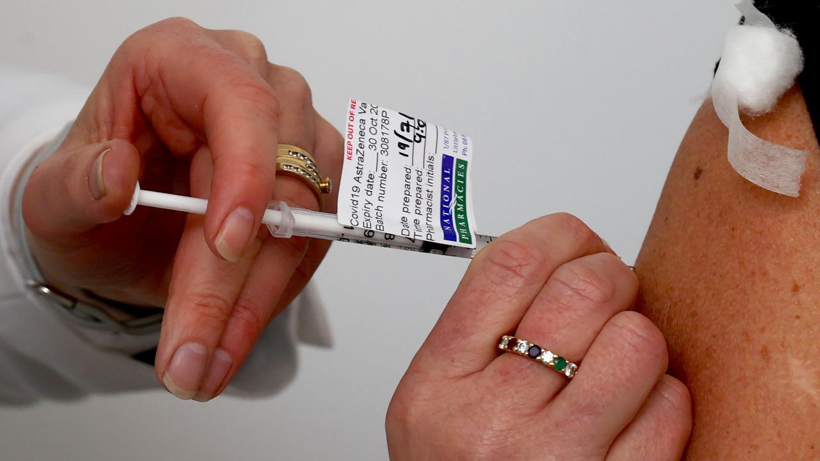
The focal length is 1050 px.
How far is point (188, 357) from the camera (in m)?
0.285
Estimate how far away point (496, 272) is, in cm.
27.0
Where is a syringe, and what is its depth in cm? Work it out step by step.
Pixel: (308, 225)
Opposite edges: (131, 199), (489, 242)
Span in pixels = √((489 - 131)² + (242 - 199)²) = 361 px
Physical span ≈ 9.9 cm
Distance = focal length × physical span / span in pixels = 1050 × 9.9 / 361 = 28.8 cm
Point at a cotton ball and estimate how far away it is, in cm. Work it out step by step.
Pixel: (759, 66)
Opposite edges: (757, 113), (762, 26)
Span in pixels = √((762 - 757)² + (113 - 26)²) = 87 px
Physical span ≈ 2.2 cm
Distance = focal length × physical span / span in pixels = 1050 × 2.2 / 87 = 26.6 cm
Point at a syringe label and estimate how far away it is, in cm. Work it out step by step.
Pixel: (405, 177)
Opposite edges: (346, 124), (474, 237)
Span in pixels = √((474 - 346)² + (237 - 124)²) = 171 px
Physical span ≈ 4.7 cm
Distance = focal length × physical span / span in pixels = 1050 × 4.7 / 171 = 28.9 cm
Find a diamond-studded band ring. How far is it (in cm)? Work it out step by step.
Pixel: (538, 355)
Opposite edges: (501, 339), (576, 371)
Span in pixels = √((576 - 501)² + (371 - 339)²) = 82 px
Physical span ≈ 2.1 cm
Distance = focal length × physical span / span in pixels = 1050 × 2.1 / 82 = 26.9 cm
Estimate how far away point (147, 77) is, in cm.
32.5
